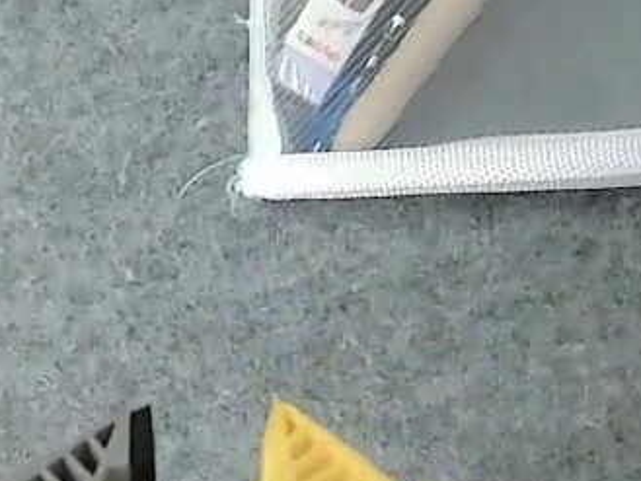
**What's the distance to the spot at pixel (322,110) from the camera position?
A: 24.2cm
B: 39.8cm**
A

**Quick check: how far is the spot at pixel (242,439) from the spot at pixel (419,250)?
A: 14.7cm
B: 7.1cm**
B

**What is the distance between the camera and the spot at pixel (283,396)?
A: 24.5cm
B: 44.6cm
C: 81.4cm**
A

**Work out how far the spot at pixel (283,396) is from the spot at pixel (322,110).
A: 7.8cm
B: 13.6cm**
A

